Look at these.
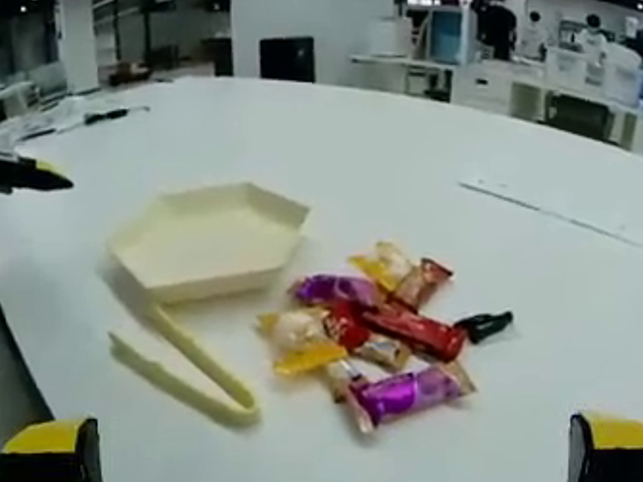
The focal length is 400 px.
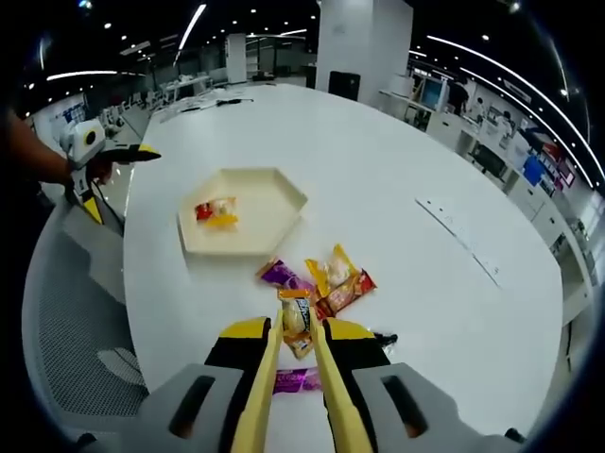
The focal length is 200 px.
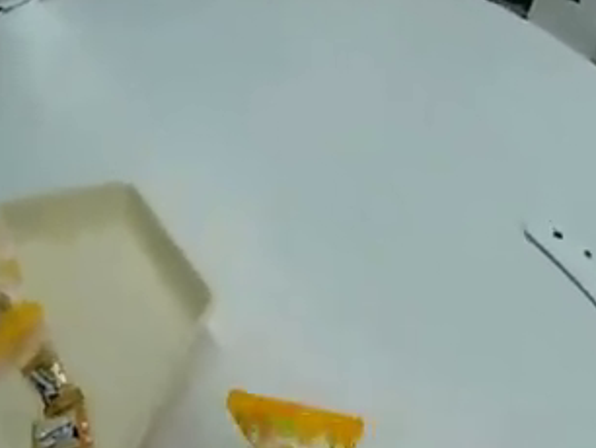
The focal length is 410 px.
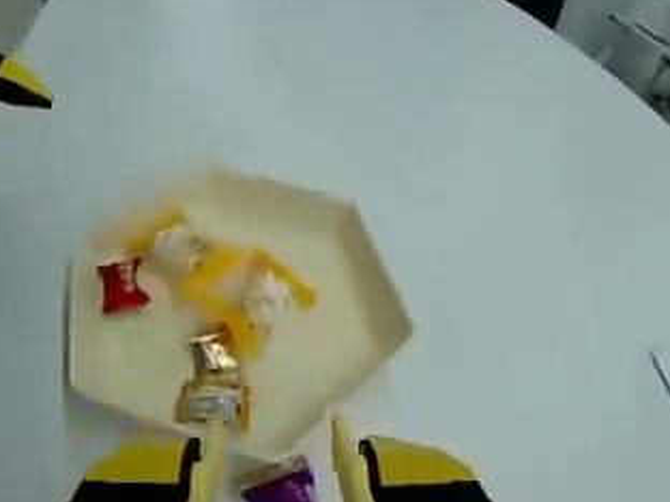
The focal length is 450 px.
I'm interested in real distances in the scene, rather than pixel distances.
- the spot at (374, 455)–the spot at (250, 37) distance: 0.620 m.
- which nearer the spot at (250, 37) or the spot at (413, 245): The spot at (413, 245).
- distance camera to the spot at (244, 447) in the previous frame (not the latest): 0.196 m.
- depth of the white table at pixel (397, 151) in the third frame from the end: 0.553 m.
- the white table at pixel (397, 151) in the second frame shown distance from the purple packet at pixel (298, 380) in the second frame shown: 0.651 m.
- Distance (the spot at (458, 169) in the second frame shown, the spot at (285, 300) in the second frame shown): 0.792 m.
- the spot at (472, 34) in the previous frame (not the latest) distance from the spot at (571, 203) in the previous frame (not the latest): 0.386 m.
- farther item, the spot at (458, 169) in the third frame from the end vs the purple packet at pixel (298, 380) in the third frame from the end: The spot at (458, 169) in the third frame from the end.
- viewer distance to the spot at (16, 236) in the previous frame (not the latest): 0.265 m.
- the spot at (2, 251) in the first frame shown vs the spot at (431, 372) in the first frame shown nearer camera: The spot at (431, 372) in the first frame shown.
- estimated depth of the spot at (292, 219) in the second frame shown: 0.319 m.
